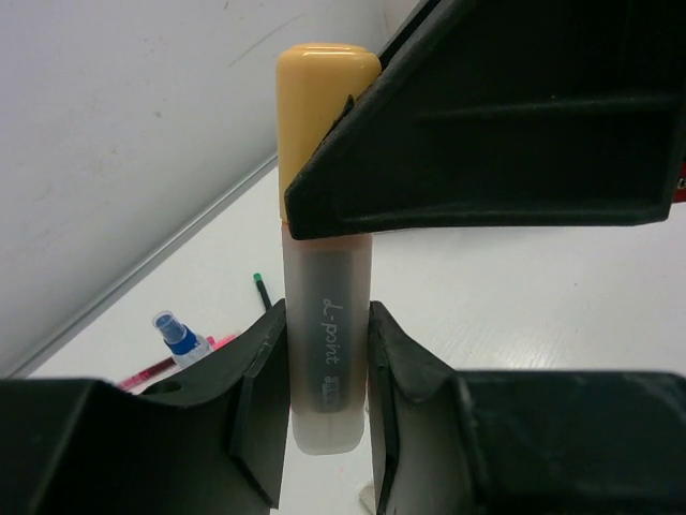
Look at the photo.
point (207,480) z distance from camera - 6.1 cm
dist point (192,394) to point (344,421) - 6.8 cm
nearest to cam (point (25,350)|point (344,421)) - point (344,421)
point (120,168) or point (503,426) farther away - point (120,168)
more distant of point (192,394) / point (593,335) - point (593,335)
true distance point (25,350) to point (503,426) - 67.6 cm
